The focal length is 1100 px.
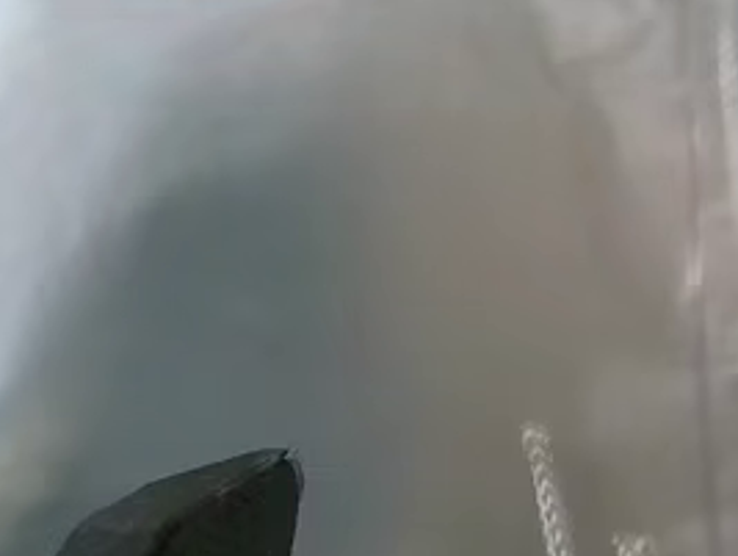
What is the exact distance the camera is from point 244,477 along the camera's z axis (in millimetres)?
90

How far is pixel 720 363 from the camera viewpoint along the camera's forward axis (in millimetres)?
157

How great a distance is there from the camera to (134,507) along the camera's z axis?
8.1 centimetres

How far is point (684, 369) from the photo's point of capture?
155 millimetres

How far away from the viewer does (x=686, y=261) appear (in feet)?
0.56

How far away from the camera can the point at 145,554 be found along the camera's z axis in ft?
0.24

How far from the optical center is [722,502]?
0.14 m

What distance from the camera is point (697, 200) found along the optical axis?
177 mm

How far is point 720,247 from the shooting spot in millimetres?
172
